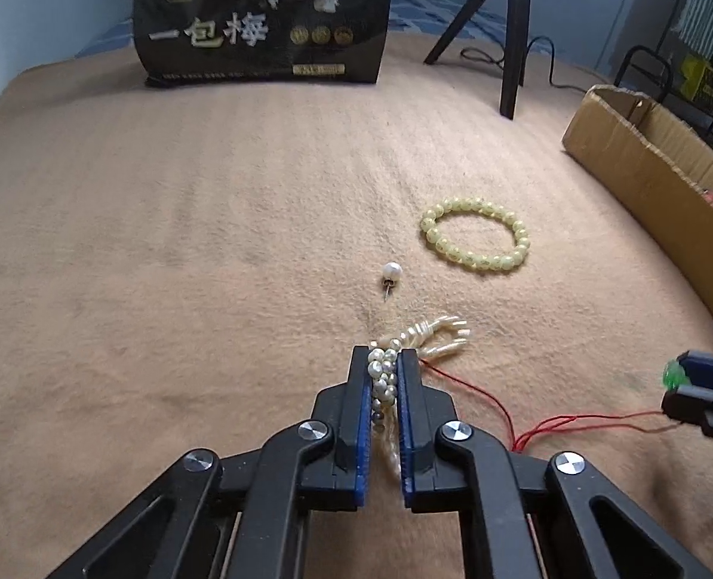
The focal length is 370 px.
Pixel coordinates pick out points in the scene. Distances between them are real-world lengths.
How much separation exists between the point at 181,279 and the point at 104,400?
67mm

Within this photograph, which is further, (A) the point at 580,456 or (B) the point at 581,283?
(B) the point at 581,283

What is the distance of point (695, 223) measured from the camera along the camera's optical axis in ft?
0.56

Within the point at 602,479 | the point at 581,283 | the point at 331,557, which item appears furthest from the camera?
the point at 581,283

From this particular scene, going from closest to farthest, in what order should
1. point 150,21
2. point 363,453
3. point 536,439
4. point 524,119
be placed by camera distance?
point 363,453
point 536,439
point 150,21
point 524,119

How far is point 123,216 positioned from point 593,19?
2230 mm

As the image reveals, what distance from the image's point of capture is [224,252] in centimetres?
16.9

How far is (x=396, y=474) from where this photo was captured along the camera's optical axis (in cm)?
12.0

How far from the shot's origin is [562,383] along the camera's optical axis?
14.4cm

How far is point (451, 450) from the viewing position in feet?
0.24

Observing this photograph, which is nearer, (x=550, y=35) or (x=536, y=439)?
(x=536, y=439)

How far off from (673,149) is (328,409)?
438 millimetres

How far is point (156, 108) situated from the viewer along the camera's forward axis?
0.807 feet

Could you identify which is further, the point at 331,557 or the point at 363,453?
the point at 331,557

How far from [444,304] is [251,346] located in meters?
0.09

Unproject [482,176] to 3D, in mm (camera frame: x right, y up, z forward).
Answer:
(84, 75, 227)

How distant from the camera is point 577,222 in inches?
8.38

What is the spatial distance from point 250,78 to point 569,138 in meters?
0.29

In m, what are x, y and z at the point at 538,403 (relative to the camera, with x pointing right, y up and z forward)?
(0.077, -0.050, 0.139)

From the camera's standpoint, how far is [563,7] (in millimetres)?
1210

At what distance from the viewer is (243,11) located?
23.8 centimetres

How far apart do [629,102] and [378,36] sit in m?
0.27

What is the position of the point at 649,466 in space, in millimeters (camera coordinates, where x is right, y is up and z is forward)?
(137, -89, 119)
